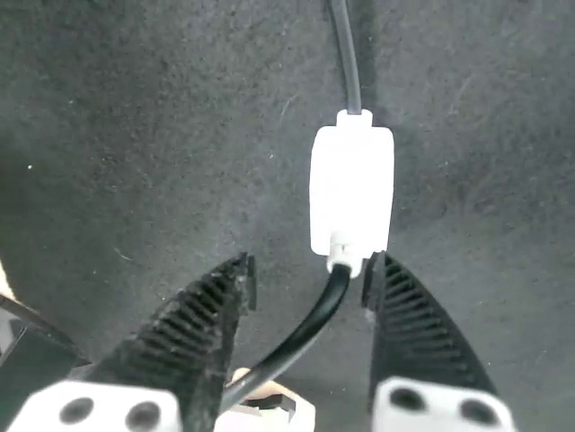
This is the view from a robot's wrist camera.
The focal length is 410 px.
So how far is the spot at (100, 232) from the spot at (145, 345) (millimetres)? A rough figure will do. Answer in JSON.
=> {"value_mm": 120}
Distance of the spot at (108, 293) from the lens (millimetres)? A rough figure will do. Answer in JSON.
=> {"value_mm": 220}
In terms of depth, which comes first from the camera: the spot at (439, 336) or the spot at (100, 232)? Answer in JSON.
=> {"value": "spot at (439, 336)"}
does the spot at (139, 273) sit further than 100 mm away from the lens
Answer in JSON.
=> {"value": true}
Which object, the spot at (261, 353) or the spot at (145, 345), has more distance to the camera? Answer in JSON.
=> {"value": "spot at (261, 353)"}
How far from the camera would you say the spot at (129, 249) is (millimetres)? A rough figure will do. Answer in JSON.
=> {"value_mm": 200}
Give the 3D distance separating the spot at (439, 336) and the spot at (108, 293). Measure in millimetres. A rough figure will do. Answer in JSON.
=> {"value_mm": 181}
